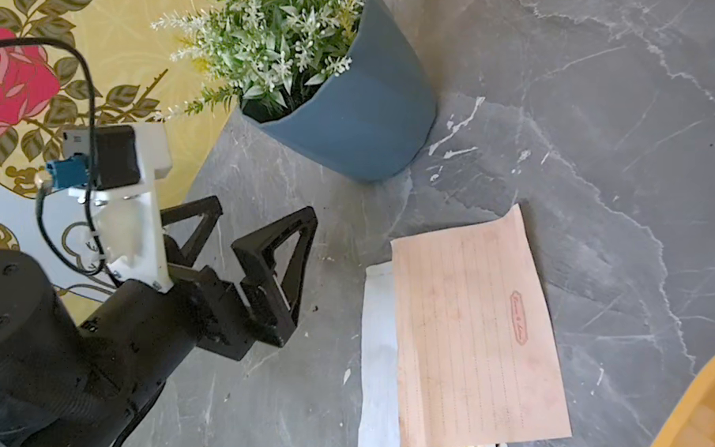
<question>Estimate how far from the lens point (479, 396) is.
a: 60.5 cm
b: 32.9 cm
c: 17.9 cm</question>
<answer>b</answer>
<question>Estimate how far from the lens point (558, 336) is.
a: 32.4 cm
b: 23.0 cm</question>
<answer>a</answer>
<question>Estimate how far from the lens point (438, 323) is.
a: 36.5 cm
b: 16.9 cm
c: 7.8 cm
d: 3.6 cm</question>
<answer>a</answer>
<question>Estimate how far from the lens point (708, 66) is.
a: 49.2 cm
b: 33.4 cm</question>
<answer>b</answer>
<question>Estimate how far from the lens point (258, 214) is.
a: 6.3 cm
b: 13.0 cm
c: 27.0 cm
d: 56.2 cm</question>
<answer>d</answer>
<question>Estimate how far from the lens point (168, 350) is.
a: 40.3 cm
b: 12.2 cm
c: 27.0 cm
d: 18.1 cm</question>
<answer>c</answer>
<question>Find the depth of point (171, 437).
a: 75.1 cm
b: 50.7 cm</question>
<answer>b</answer>
